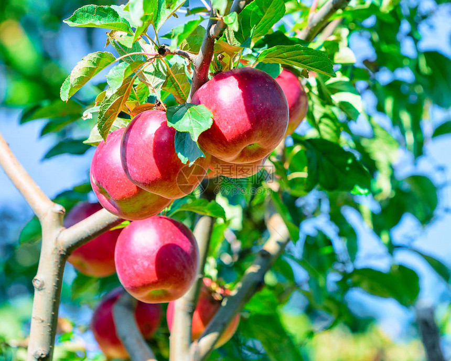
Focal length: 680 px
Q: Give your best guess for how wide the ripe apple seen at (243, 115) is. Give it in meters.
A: Approximately 0.078 metres
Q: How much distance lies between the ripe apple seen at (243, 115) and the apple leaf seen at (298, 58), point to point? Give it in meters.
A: Approximately 0.071 metres
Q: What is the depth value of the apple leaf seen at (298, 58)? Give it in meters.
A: Approximately 0.561 metres
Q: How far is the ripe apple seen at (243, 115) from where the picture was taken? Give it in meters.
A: Approximately 0.539 metres
